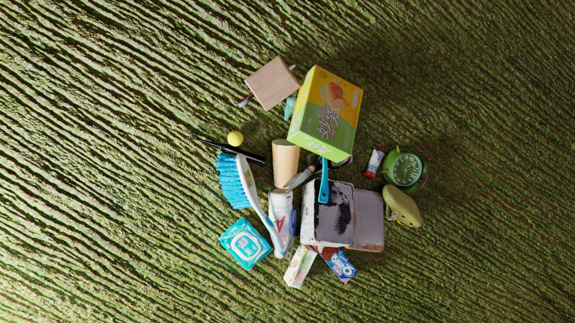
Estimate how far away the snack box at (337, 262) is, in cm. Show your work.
Opposite edges: (314, 245), (345, 283)
Actual size parallel to the image plane ≈ 14.6 cm
Apparent size = √((345 − 314)² + (283 − 245)²) = 49 px
Focal length ≈ 410 px
Depth = focal length × actual size / apparent size = 410 × 14.6 / 49 = 122.2 cm
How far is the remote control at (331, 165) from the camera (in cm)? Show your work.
Opposite edges: (306, 159), (351, 162)
Actual size parallel to the image plane ≈ 13.0 cm
Apparent size = √((351 − 306)² + (162 − 159)²) = 45 px
Depth = focal length × actual size / apparent size = 410 × 13.0 / 45 = 118.4 cm
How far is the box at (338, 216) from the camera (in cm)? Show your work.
Opposite edges: (301, 218), (383, 218)
Actual size parallel to the image plane ≈ 23.3 cm
Apparent size = 383 − 301 = 82 px
Depth = focal length × actual size / apparent size = 410 × 23.3 / 82 = 116.5 cm
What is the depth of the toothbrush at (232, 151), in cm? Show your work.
Opposite edges: (189, 135), (265, 162)
Actual size parallel to the image plane ≈ 21.2 cm
Apparent size = √((265 − 189)² + (162 − 135)²) = 81 px
Depth = focal length × actual size / apparent size = 410 × 21.2 / 81 = 107.3 cm
